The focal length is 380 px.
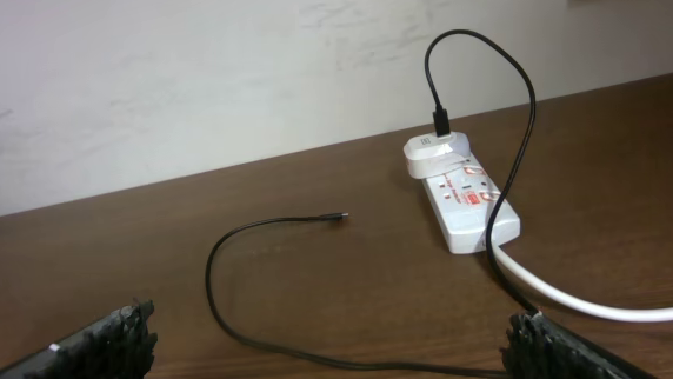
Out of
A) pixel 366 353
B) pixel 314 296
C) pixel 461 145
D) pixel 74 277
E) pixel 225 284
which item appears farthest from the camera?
pixel 74 277

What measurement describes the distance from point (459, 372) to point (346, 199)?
0.254 m

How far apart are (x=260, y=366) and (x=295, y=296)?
0.234ft

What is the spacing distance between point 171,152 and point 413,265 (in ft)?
1.515

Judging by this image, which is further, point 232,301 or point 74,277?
point 74,277

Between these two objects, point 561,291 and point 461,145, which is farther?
point 461,145

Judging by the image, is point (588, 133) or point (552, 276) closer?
point (552, 276)

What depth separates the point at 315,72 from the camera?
0.566 metres

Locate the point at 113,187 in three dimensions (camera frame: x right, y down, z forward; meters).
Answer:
(-0.389, -0.003, 0.658)

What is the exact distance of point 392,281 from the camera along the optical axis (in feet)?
1.095

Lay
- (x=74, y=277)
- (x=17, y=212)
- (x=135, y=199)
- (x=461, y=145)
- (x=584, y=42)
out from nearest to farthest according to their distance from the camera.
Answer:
(x=461, y=145) < (x=74, y=277) < (x=584, y=42) < (x=135, y=199) < (x=17, y=212)

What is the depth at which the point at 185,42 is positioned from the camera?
54.5 centimetres

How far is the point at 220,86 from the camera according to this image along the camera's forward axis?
576 millimetres

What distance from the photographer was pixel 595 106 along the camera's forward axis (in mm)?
528

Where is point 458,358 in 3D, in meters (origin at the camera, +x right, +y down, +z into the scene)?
(0.083, 0.115, 0.260)

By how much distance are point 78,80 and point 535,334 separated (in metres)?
0.681

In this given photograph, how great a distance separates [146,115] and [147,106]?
0.016m

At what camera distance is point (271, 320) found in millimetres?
328

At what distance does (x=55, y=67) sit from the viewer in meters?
0.560

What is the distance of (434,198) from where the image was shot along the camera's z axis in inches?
15.16

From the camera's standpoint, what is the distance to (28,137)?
612 mm

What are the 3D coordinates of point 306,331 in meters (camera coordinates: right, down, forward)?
(-0.024, 0.115, 0.309)

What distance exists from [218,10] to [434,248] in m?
0.431
